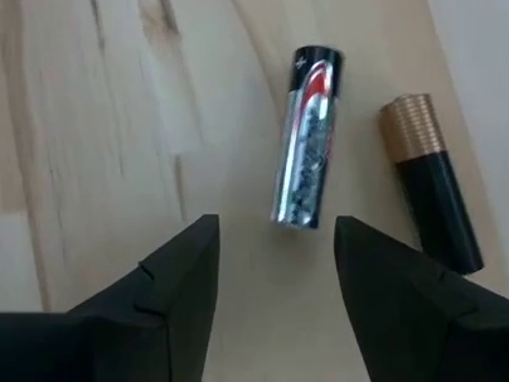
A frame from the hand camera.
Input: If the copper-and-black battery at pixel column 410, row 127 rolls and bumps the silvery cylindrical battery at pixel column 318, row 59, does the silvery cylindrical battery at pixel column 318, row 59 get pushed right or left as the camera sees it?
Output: left
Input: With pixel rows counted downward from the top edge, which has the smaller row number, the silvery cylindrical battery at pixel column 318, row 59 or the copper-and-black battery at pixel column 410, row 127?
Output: the silvery cylindrical battery
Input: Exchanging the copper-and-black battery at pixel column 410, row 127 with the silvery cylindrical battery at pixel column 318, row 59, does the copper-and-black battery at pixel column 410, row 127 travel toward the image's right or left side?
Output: left
